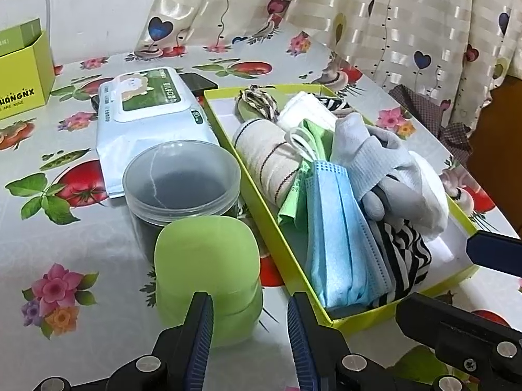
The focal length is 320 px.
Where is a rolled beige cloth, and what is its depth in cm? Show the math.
Position in the image: (264, 152)
Edges: (249, 173), (293, 146)
Size in pixels = √((293 - 249)² + (173 - 146)²) = 52 px
Actual size ≈ 3.8 cm
Depth = focal length · actual size / size in pixels = 320 · 3.8 / 52 = 23.4 cm
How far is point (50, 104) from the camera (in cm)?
38.4
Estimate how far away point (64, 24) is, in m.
0.45
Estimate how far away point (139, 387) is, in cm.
6.8
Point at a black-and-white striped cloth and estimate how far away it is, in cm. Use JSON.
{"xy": [403, 251], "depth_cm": 18.7}
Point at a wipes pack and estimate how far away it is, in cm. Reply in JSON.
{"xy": [144, 111], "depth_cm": 23.1}
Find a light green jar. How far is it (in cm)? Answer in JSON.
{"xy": [208, 266], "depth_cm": 13.8}
